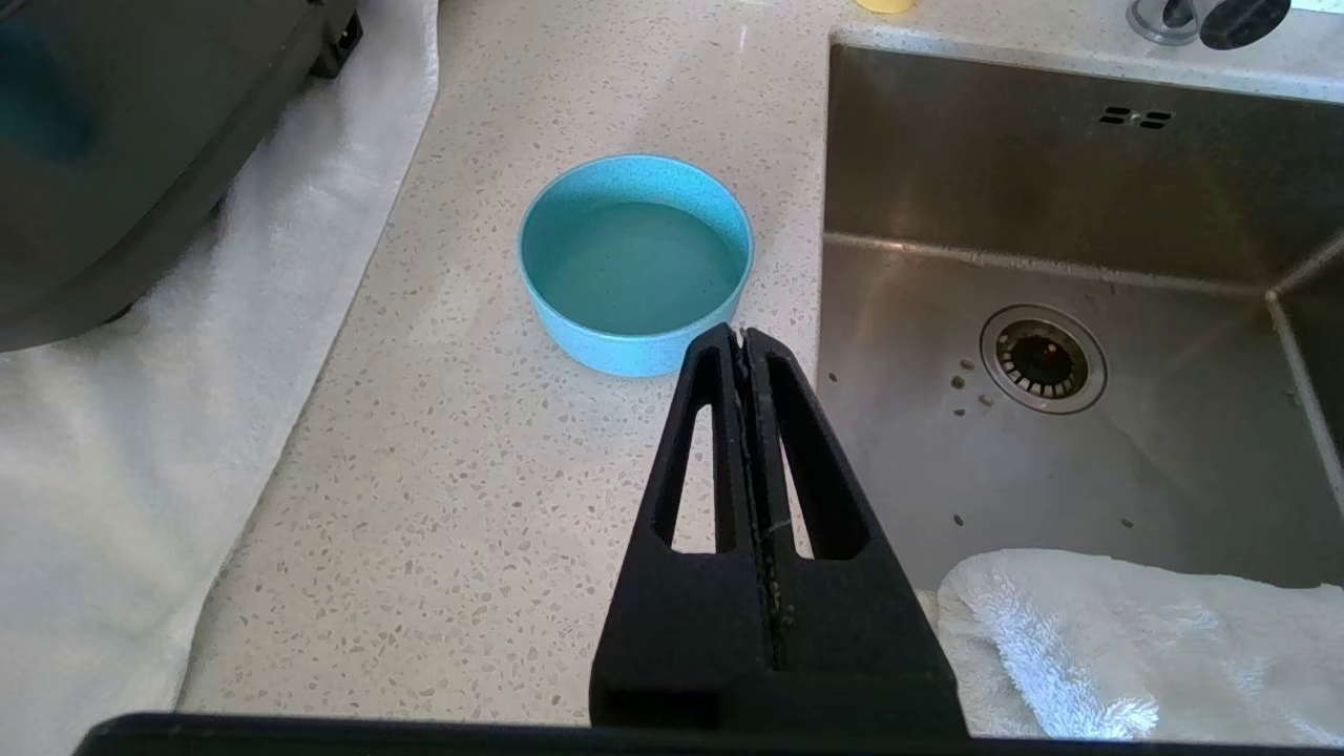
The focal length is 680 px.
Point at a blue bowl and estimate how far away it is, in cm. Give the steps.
Position in the image: (636, 253)
Edges: (552, 335), (714, 179)
Span in pixels = √((714 - 552)² + (335 - 179)²) = 225 px
True span ≈ 11.9 cm
Depth = focal length × true span / span in pixels = 680 × 11.9 / 225 = 36.0 cm
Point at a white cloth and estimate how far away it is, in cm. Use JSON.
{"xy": [151, 405], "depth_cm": 32.8}
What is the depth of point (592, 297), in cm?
35.8
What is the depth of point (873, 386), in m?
0.527
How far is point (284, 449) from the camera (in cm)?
32.3
